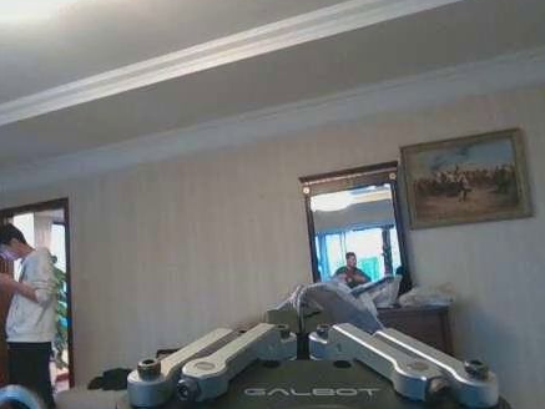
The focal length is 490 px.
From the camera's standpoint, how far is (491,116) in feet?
11.18

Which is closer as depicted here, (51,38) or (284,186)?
(51,38)

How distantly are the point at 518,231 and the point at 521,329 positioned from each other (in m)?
0.65

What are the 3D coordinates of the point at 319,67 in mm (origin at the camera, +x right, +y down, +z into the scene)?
(320, -923, 3302)

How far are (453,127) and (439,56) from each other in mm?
518

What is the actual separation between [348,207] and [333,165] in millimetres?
361

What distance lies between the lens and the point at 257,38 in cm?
298.4

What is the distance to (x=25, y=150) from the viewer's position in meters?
4.42

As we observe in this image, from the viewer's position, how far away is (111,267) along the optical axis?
4.42 metres

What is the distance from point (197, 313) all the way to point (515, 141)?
108.09 inches

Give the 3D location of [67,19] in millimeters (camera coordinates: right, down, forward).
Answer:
(-1126, -1021, 2671)

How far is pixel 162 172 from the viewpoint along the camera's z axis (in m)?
4.34

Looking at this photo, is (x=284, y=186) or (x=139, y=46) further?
(x=284, y=186)

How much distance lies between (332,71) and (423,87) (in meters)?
0.73

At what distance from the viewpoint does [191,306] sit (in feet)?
13.39

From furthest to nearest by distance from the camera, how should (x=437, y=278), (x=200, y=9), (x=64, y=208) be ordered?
(x=64, y=208) → (x=437, y=278) → (x=200, y=9)

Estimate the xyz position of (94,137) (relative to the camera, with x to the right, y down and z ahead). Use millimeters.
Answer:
(-1568, -587, 4283)

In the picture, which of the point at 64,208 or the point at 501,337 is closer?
the point at 501,337

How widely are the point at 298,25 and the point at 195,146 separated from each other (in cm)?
168.4

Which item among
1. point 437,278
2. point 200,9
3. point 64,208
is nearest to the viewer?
point 200,9

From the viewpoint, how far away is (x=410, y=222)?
352.1cm

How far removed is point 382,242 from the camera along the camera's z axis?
354.9 centimetres

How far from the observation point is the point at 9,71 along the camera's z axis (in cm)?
319.6
